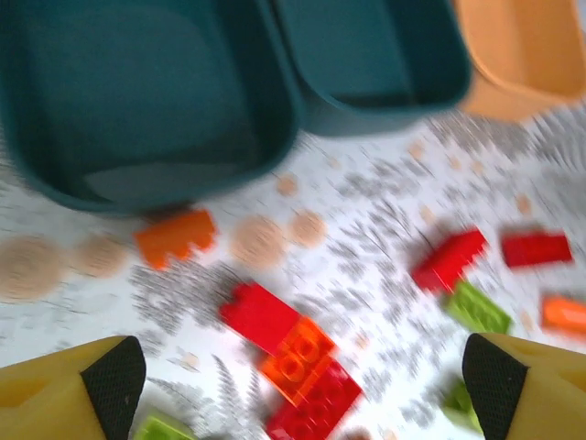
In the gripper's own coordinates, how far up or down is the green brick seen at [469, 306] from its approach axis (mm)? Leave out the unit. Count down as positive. 129
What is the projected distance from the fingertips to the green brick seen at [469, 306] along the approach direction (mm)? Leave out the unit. 174
